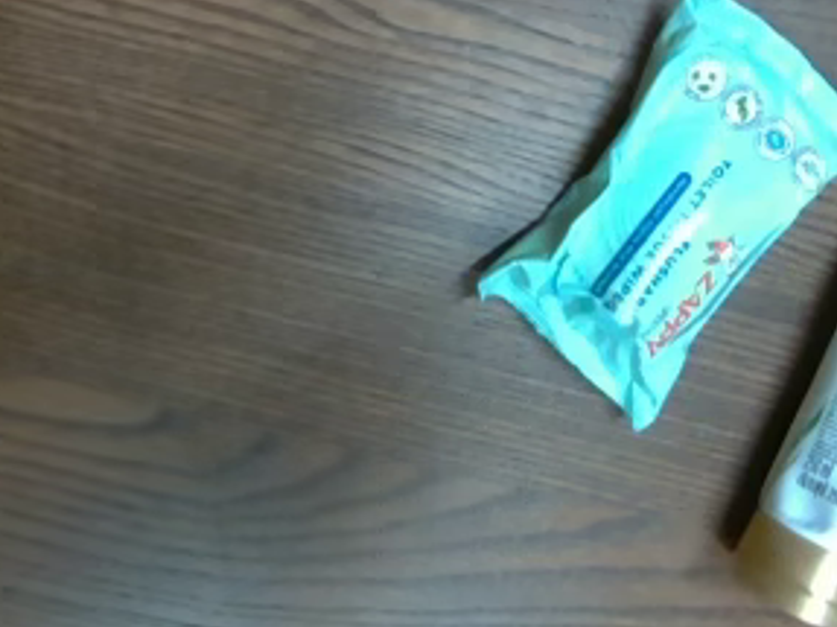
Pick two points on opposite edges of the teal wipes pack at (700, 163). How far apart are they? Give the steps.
Actual size ≈ 12.3 cm
Opposite edges: (557, 345), (792, 48)
Size in pixels = √((792 - 557)² + (345 - 48)²) = 379 px
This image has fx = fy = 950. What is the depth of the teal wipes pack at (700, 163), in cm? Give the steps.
Distance from the camera = focal length × actual size / size in pixels = 950 × 12.3 / 379 = 30.8 cm
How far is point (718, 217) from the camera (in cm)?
30.6
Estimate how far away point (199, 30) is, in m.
0.328
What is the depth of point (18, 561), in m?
0.358
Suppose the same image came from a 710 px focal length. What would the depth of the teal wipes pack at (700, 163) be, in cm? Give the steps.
Distance from the camera = focal length × actual size / size in pixels = 710 × 12.3 / 379 = 23.0 cm
